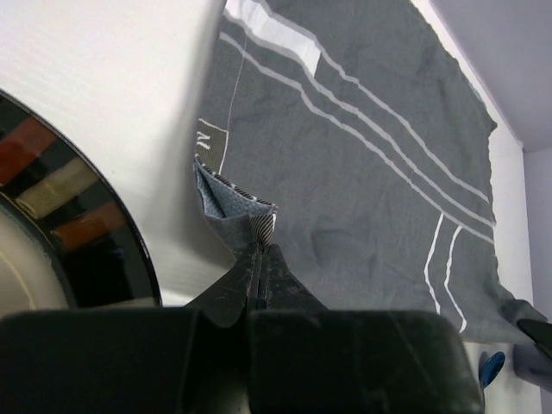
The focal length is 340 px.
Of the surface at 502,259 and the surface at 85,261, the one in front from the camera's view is the surface at 85,261.
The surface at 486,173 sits 0.517 meters from the camera.
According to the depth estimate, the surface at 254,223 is 0.147 meters from the camera.
